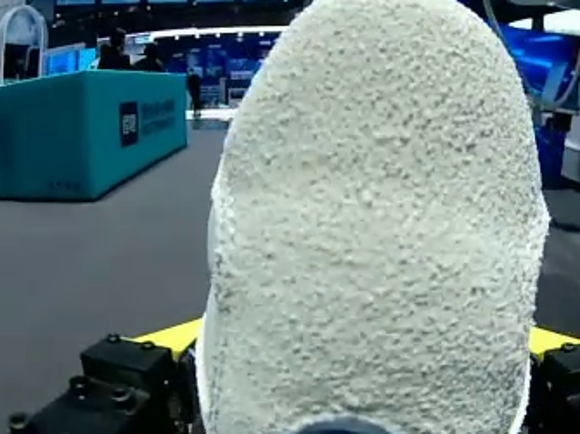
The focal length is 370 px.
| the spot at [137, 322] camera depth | 18.0 centimetres. |
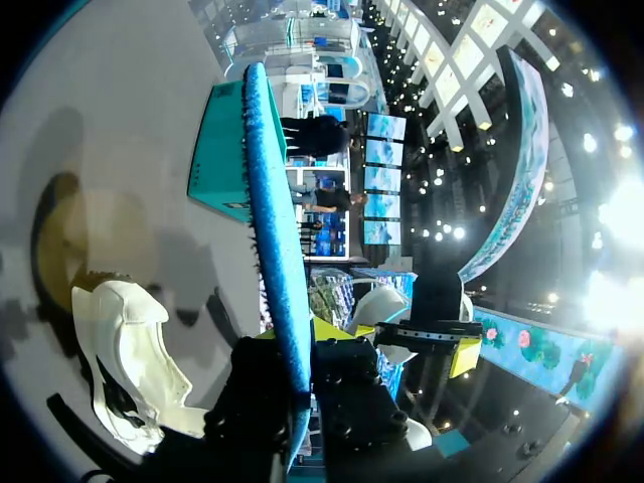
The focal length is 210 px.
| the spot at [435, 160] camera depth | 527.3 centimetres. |
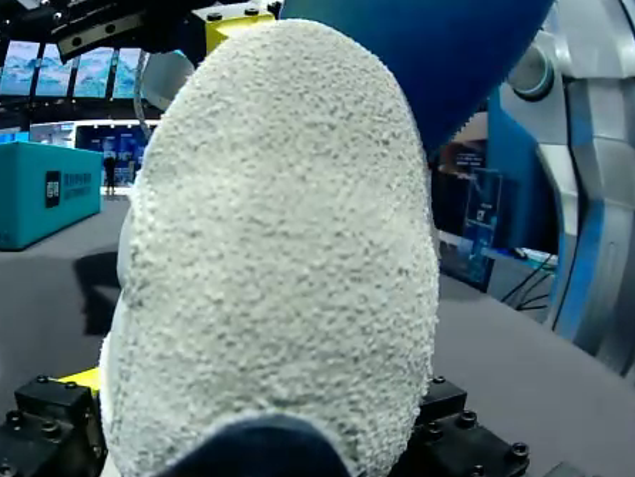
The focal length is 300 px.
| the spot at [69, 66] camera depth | 360.2 centimetres. |
